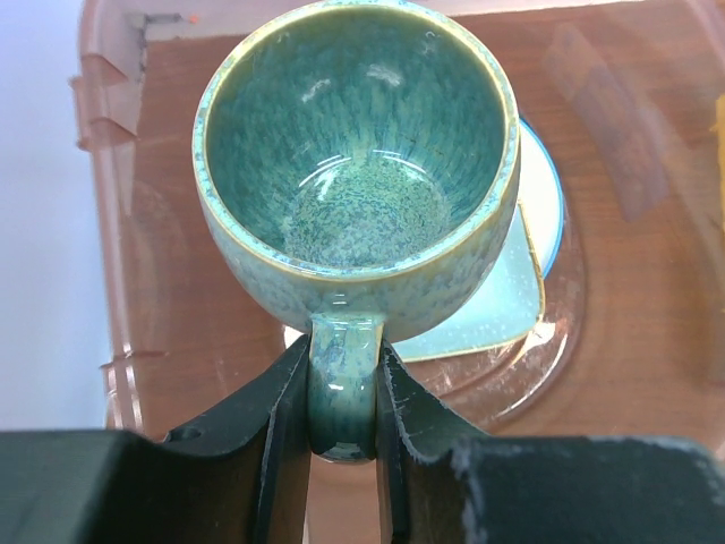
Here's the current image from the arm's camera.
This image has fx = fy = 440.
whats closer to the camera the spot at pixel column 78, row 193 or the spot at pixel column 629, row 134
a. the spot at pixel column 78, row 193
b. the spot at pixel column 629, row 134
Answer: b
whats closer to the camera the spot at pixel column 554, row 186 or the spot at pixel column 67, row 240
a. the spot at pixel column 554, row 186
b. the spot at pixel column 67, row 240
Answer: a
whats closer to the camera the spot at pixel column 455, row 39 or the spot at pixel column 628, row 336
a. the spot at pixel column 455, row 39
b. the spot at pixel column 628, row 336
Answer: a
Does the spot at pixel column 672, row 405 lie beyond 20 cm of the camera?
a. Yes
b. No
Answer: a
